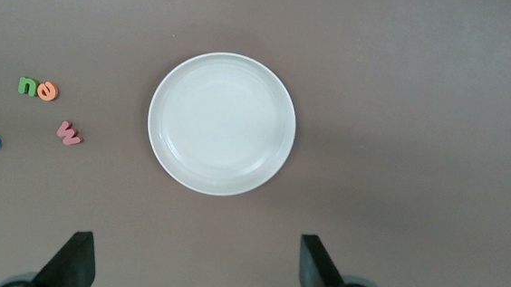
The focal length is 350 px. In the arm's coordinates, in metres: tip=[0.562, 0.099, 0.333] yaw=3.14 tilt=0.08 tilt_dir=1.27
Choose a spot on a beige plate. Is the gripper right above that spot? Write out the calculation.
Beige plate: pixel (221, 123)
Going straight down, the gripper lands at: (218, 112)
Gap right in the picture ~ 0.004 m
Gap up in the picture ~ -0.017 m
Picture right, in the arm's axes = (cos(yaw), sin(yaw)) = (cos(3.14), sin(3.14)) = (-1.000, 0.002)
Picture up, in the arm's axes = (-sin(yaw), cos(yaw)) = (-0.002, -1.000)
Move = gap right * picture right + gap up * picture up = 0.004 * (-1.000, 0.002) + (-0.017) * (-0.002, -1.000) = (-0.004, 0.017) m
Target = tip + move = (0.562, 0.099) + (-0.004, 0.017) = (0.558, 0.116) m
Distance to move = sqrt((-0.004)**2 + 0.017**2) = 0.017 m
Lined up (within 0.02 m)? 0.017 < 0.02, so yes
